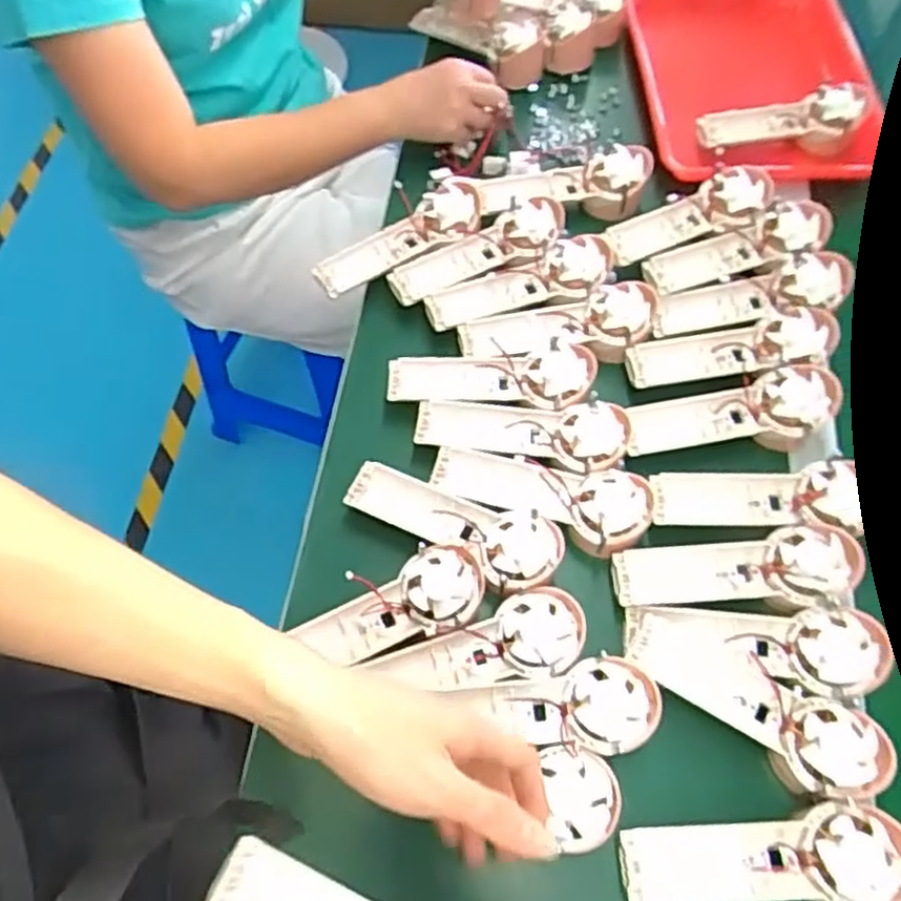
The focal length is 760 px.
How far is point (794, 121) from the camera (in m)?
0.790
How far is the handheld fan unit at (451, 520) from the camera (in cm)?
58.6
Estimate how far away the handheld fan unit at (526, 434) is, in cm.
62.4
